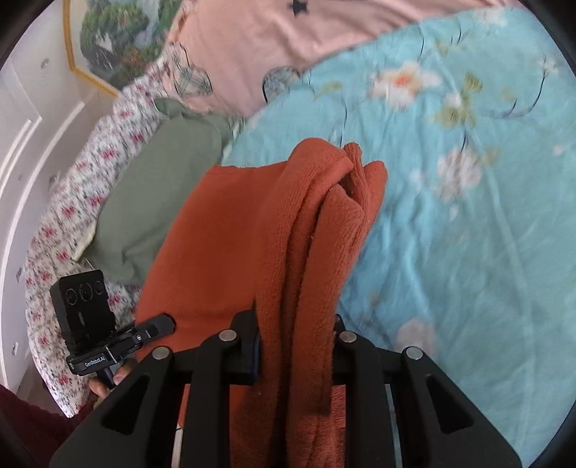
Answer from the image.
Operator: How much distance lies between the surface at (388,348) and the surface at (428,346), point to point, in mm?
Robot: 28 mm
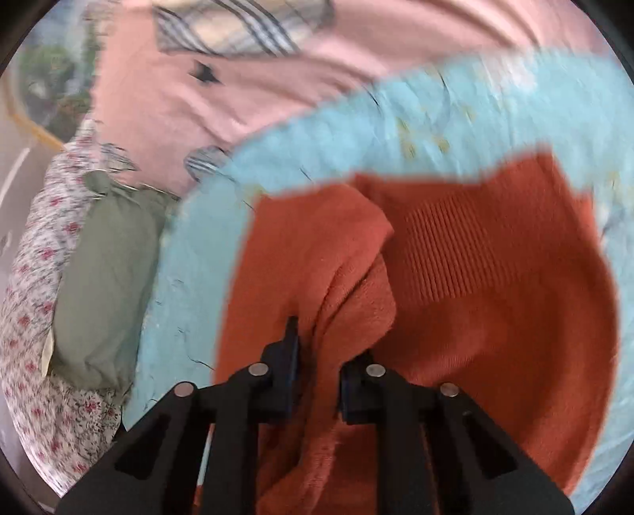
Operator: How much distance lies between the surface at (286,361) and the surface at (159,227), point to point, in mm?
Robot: 614 mm
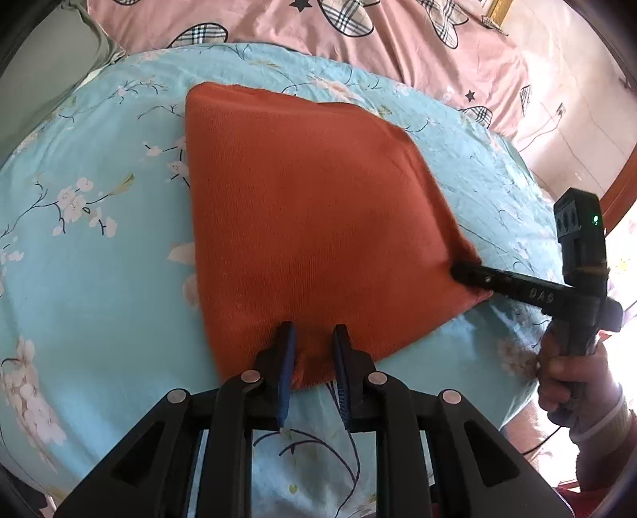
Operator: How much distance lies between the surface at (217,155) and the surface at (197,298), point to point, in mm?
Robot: 88 mm
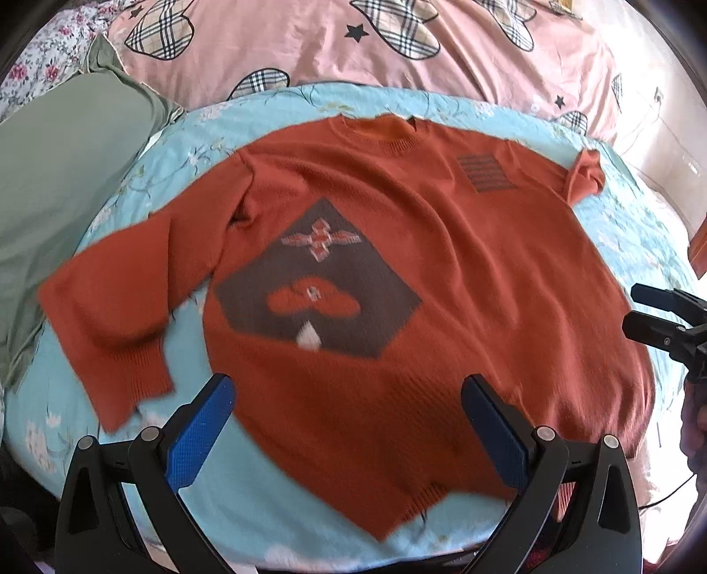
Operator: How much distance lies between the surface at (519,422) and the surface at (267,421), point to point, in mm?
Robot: 135 mm
